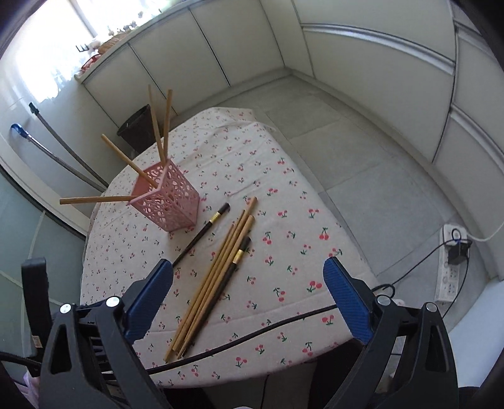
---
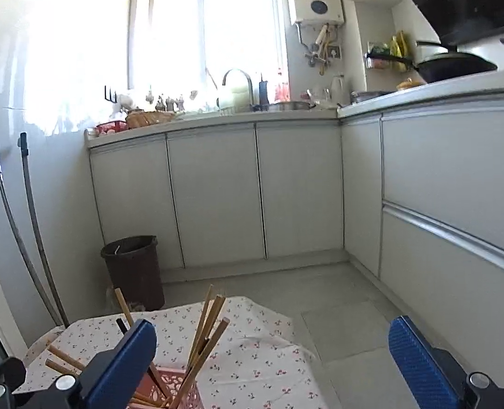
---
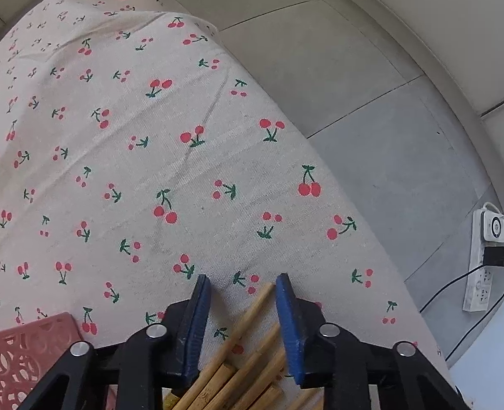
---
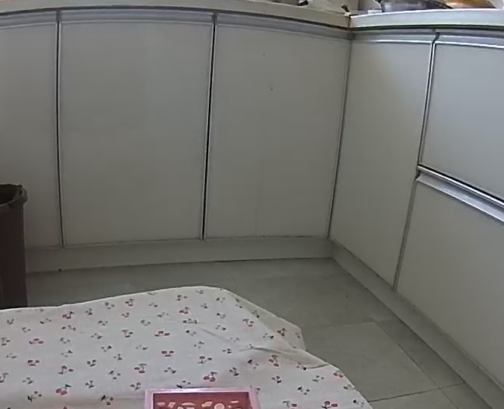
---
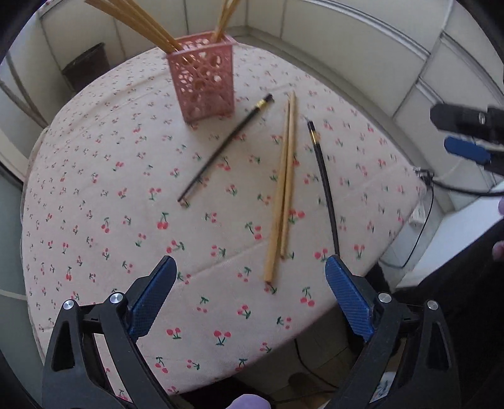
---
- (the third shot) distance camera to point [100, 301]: 12.2 centimeters
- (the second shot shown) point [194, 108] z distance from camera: 180.3 centimeters
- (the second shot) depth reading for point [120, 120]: 132.0 centimeters
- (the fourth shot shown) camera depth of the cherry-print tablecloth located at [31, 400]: 40.2 centimeters
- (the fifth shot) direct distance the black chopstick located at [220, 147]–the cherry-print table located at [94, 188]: 17.2 centimeters
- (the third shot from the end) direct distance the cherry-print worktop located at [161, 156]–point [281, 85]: 36.2 centimeters
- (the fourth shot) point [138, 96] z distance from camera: 122.4 centimeters
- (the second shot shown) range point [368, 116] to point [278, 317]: 80.9 centimeters
